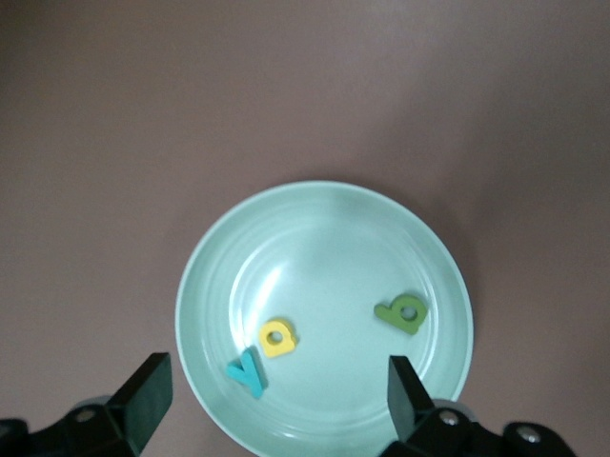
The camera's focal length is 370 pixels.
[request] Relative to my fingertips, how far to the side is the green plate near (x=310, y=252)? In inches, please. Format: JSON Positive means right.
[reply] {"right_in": 0.5}
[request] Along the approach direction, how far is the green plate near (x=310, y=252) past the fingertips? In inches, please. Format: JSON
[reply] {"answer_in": 4.0}
